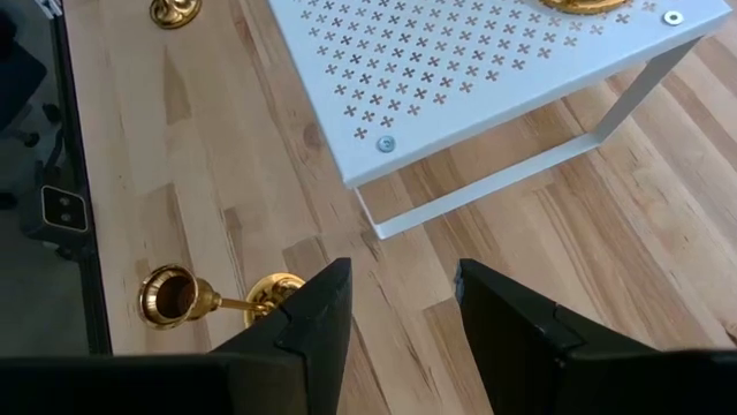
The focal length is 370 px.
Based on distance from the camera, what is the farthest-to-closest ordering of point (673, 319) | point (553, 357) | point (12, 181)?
point (12, 181) > point (673, 319) > point (553, 357)

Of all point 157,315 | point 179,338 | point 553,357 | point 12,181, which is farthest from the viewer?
point 12,181

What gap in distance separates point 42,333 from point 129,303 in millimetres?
1264

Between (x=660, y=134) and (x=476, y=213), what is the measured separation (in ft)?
0.607

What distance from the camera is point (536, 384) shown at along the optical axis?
0.066 meters

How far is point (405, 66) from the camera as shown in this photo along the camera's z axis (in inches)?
8.58

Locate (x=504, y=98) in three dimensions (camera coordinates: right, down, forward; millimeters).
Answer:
(71, -60, 202)

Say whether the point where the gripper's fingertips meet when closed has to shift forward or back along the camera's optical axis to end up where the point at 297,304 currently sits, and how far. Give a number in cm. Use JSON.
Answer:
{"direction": "back", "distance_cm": 3.4}

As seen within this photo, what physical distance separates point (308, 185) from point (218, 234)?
0.103 m

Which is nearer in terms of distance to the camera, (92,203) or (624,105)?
(624,105)

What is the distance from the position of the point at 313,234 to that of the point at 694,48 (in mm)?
412

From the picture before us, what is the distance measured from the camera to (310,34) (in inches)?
9.27

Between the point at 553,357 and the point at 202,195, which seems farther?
the point at 202,195

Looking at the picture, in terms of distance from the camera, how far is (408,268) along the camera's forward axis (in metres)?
0.338

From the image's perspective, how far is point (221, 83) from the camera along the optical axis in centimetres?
43.2

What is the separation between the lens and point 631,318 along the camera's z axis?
298 mm

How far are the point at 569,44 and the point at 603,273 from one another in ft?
0.652

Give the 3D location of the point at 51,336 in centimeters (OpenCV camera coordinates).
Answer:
(-106.7, 42.0, 122.3)

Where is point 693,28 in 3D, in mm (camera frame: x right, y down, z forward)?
(173, -98, 201)

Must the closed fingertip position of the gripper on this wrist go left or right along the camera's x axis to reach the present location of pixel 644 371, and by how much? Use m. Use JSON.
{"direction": "right", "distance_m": 0.021}

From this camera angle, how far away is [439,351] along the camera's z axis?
31.3 cm

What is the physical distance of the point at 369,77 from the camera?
8.70 inches

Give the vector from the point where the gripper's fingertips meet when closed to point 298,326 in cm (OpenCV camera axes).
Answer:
(-2.4, 0.2, -4.3)

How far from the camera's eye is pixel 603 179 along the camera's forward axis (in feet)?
1.102

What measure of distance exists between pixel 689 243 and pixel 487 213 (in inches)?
6.48

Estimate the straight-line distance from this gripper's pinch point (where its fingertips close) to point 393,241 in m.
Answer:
0.238

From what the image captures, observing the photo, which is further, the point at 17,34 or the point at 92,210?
the point at 17,34
